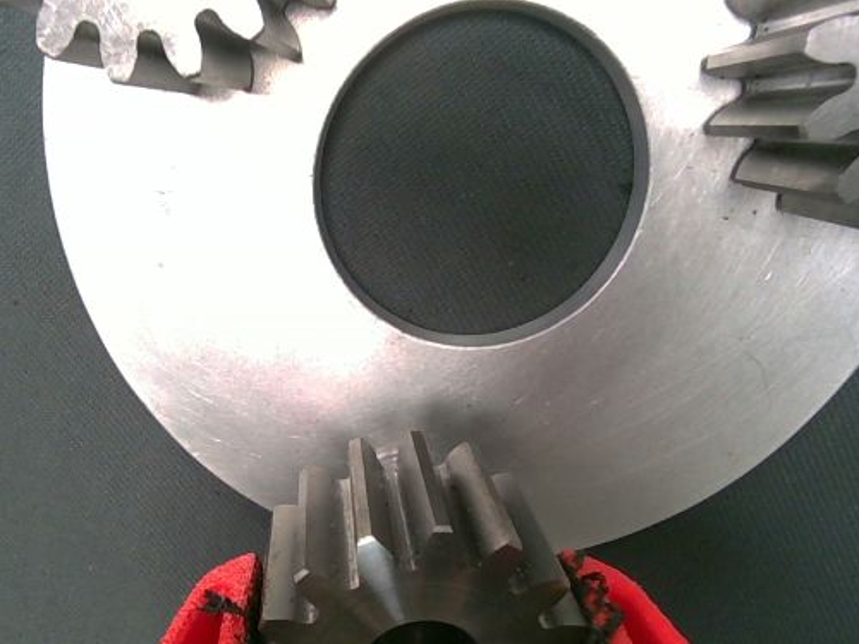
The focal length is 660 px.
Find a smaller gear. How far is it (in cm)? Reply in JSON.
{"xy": [416, 639], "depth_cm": 8.7}
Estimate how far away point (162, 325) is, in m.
0.116
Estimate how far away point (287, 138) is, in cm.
10.4
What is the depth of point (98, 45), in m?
0.079
